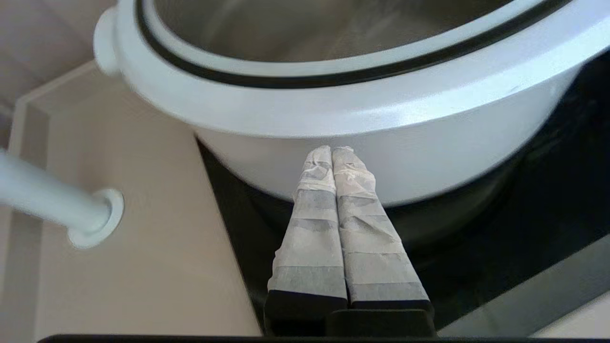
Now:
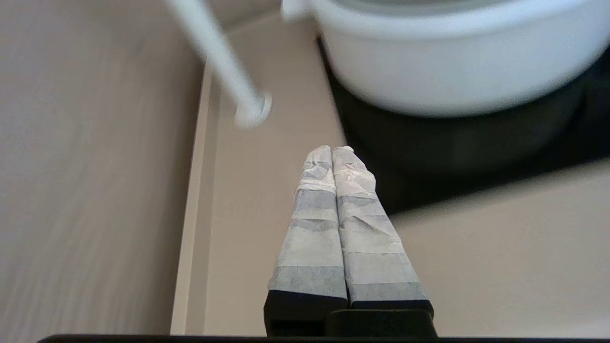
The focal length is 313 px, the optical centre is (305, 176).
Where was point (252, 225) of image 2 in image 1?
out of view
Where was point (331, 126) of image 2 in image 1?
[222, 238]
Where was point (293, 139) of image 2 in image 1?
[164, 270]
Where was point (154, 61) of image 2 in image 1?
out of view
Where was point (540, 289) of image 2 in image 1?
out of view
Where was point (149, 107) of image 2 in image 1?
out of view
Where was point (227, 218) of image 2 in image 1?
out of view
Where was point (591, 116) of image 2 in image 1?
[580, 177]
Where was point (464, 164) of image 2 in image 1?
[436, 286]
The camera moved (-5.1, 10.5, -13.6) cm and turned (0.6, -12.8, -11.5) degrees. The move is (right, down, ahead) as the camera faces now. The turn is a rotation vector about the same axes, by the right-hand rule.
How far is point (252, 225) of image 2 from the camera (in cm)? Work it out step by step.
In image 1: out of view, so can't triangulate
Depth ≈ 34.1 cm
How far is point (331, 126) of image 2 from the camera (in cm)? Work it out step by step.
In image 1: (222, 238)
Lens distortion: small
With the camera's turn undone = (222, 238) rotated by (-0.6, 12.8, 11.5) degrees = (283, 229)
Parallax in y = 229 − 126 = 103 px
Pixels from centre = 229 − 176 = 53 px
Depth = (focal length × move down − pixels from centre × move ahead) / parallax = (313 × 10.5 − 53 × (-13.6)) / 103 = (3286.5 − (-720.8)) / 103 = 4007.3 / 103 = 38.9 cm
